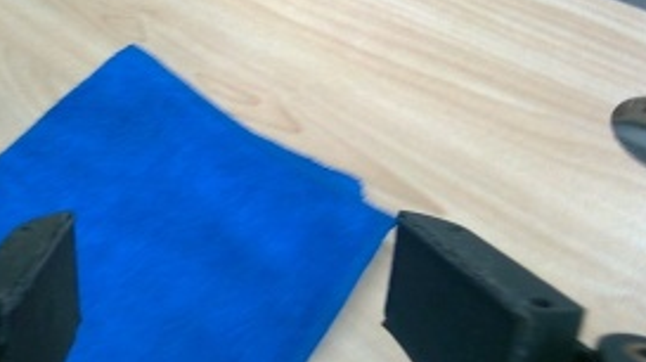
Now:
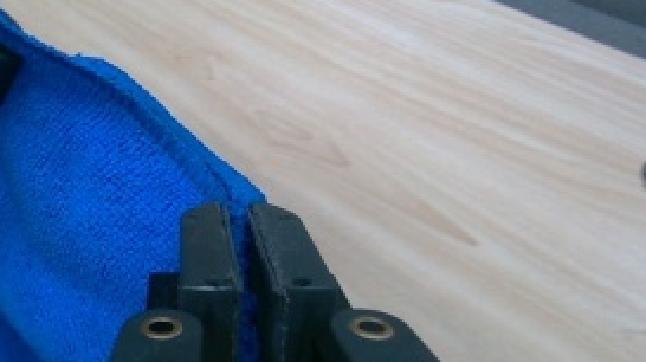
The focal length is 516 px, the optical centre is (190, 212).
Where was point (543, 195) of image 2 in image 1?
[510, 152]
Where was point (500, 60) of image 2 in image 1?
[459, 4]
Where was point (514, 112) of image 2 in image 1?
[476, 61]
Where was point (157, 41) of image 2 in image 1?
out of view
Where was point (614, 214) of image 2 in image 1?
[584, 169]
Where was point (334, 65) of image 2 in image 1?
[281, 17]
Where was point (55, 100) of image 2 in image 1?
moved
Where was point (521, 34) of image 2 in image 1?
out of view
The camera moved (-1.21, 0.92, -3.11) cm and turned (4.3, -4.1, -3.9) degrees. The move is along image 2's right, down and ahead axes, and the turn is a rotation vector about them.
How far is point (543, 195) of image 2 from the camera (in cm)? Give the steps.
Match in image 1: (510, 152)
Lens distortion: small
Without the rotation = (510, 152) rotated by (-4.3, 4.1, 3.9) degrees = (564, 213)
Parallax in x = 564 - 543 = 21 px
Pixels from centre = 564 - 190 = 374 px
Depth = (focal length * move right - pixels from centre * move ahead) / parallax = (516 * (-1.21) - 374 * (-3.11)) / 21 = (-624.36 - (-1163.14)) / 21 = 538.78 / 21 = 25.7 cm
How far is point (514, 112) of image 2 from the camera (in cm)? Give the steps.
Match in image 1: (476, 61)
Lens distortion: small
Without the rotation = (476, 61) rotated by (-4.3, 4.1, 3.9) degrees = (529, 118)
Parallax in x = 529 - 514 = 15 px
Pixels from centre = 529 - 190 = 339 px
Depth = (focal length * move right - pixels from centre * move ahead) / parallax = (516 * (-1.21) - 339 * (-3.11)) / 15 = (-624.36 - (-1054.29)) / 15 = 429.93 / 15 = 28.7 cm
